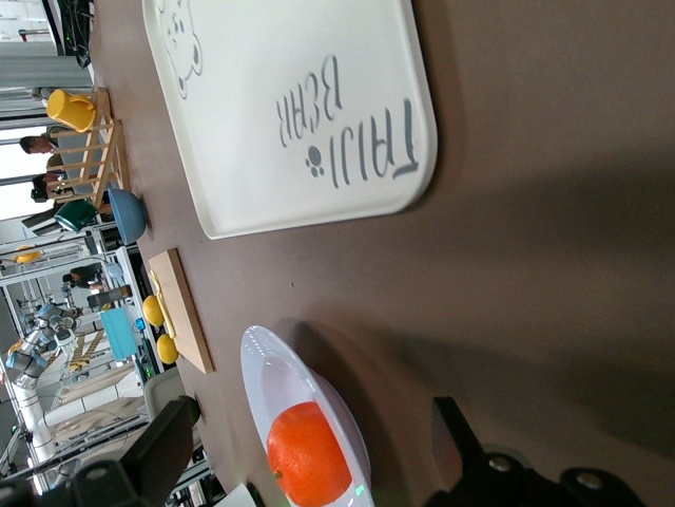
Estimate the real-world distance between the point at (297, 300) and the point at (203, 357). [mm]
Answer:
About 486 mm, straight-line.
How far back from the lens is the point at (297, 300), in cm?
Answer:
About 34.2 cm from the camera.
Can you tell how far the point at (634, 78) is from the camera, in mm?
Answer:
It's roughly 110 mm from the lens.
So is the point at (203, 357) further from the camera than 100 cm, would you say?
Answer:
nope
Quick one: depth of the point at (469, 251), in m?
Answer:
Maybe 0.175 m.
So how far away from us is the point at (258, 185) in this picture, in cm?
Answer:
It's roughly 33.5 cm from the lens.
